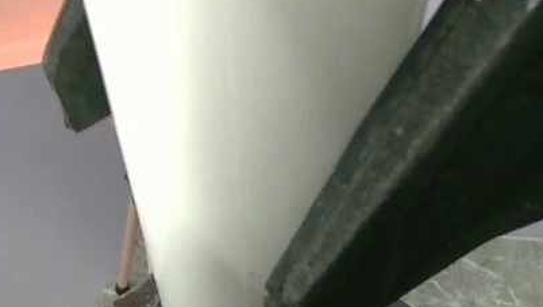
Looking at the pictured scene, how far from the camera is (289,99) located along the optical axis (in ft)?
0.20

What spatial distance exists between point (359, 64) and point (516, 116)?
19 mm

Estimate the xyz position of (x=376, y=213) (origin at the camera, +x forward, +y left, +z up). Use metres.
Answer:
(0.061, -0.011, -0.006)

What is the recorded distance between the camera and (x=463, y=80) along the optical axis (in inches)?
2.20

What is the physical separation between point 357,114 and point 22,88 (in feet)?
2.50

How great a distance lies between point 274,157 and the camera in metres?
0.07

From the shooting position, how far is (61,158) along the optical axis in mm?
804

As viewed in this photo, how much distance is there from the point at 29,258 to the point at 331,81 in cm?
77.5

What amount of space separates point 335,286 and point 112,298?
832mm

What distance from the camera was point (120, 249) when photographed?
90.7 centimetres

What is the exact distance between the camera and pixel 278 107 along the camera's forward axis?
6.2 centimetres

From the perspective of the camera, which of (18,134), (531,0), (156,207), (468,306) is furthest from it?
(18,134)

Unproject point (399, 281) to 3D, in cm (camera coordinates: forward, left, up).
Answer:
(6.9, -1.6, -1.6)

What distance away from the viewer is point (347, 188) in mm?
62

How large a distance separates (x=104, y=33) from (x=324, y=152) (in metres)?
0.03

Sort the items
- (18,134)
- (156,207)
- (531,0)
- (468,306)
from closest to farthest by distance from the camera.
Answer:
(531,0), (156,207), (468,306), (18,134)

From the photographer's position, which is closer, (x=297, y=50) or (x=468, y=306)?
(x=297, y=50)

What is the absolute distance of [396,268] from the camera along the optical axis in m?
0.07

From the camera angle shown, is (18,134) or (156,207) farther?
(18,134)

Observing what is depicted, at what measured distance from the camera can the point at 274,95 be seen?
0.06 metres

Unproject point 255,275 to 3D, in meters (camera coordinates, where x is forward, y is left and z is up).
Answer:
(0.077, 0.002, -0.016)

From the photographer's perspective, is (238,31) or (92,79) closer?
(238,31)
